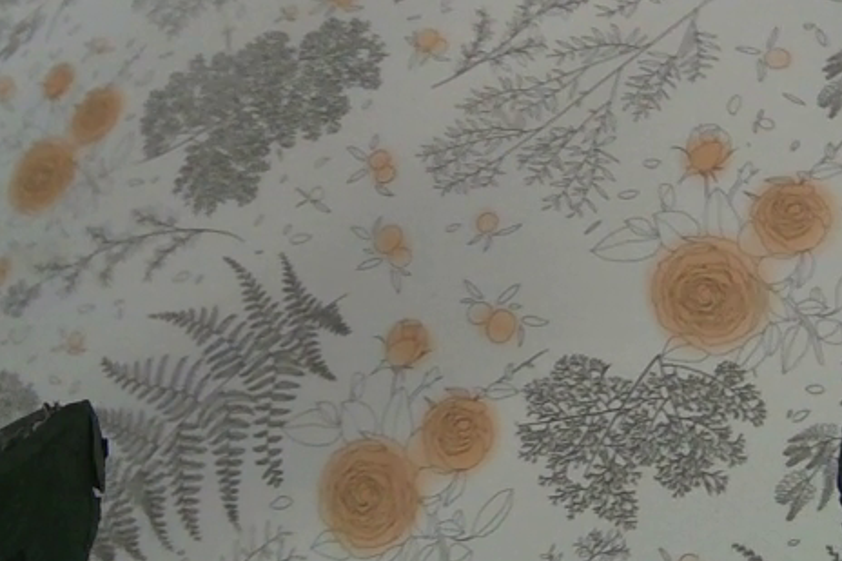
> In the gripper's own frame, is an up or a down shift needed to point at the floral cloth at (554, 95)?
down
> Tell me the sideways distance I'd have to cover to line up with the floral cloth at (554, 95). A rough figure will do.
right by 4 cm
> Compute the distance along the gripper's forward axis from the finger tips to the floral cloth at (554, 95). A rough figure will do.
24 cm
